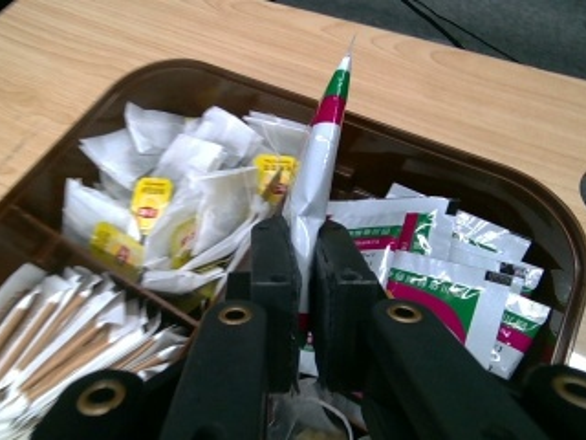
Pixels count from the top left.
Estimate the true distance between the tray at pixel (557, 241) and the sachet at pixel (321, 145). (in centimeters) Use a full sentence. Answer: The 3D distance between the tray at pixel (557, 241) and the sachet at pixel (321, 145) comes to 13.3 cm.
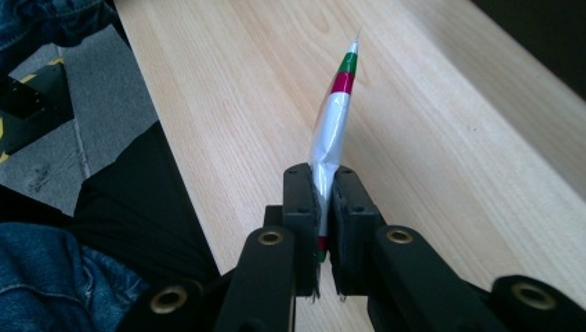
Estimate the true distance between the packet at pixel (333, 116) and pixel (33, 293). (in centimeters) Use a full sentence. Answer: The 3D distance between the packet at pixel (333, 116) and pixel (33, 293) comes to 22.7 cm.
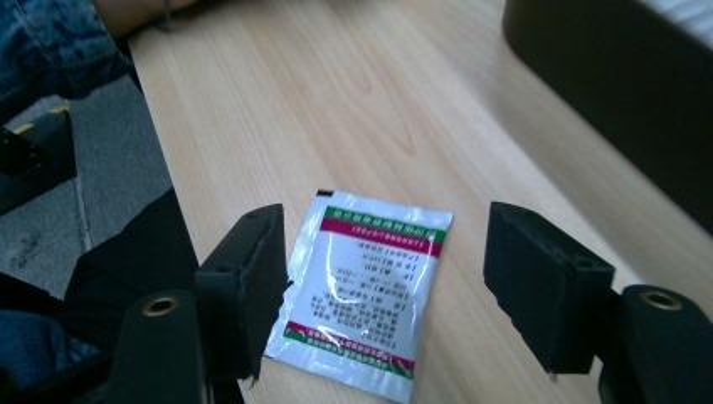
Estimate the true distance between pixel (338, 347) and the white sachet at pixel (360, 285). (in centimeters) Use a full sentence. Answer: The 3D distance between pixel (338, 347) and the white sachet at pixel (360, 285) comes to 2.8 cm.
